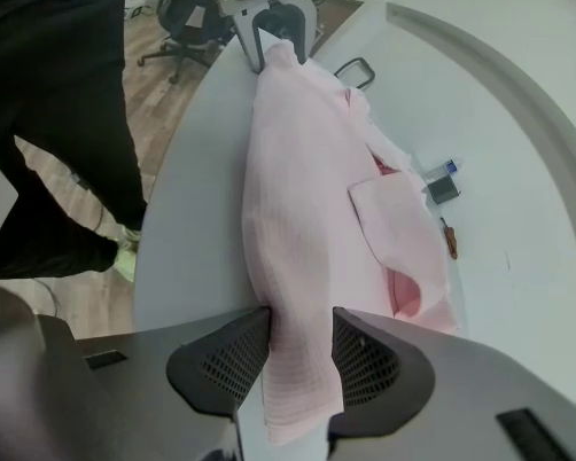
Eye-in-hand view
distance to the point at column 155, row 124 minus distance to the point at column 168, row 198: 68.1 cm
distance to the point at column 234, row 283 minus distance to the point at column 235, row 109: -4.9 cm
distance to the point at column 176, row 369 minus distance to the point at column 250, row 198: -8.0 cm
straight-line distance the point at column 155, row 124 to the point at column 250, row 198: 116.1 cm
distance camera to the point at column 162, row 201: 9.6 cm
